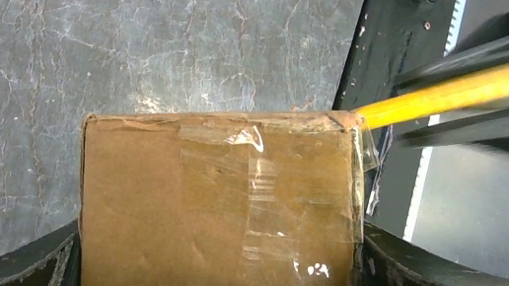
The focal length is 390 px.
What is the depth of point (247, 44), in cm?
35.5
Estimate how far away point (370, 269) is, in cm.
9.4
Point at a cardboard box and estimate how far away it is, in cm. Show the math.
Position in the image: (222, 217)
Opposite edges: (83, 250), (357, 250)
Apparent size = 357 − 83 = 274 px
True size ≈ 7.2 cm
Distance = focal length × true size ÷ apparent size = 390 × 7.2 ÷ 274 = 10.2 cm
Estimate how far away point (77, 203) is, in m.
0.29
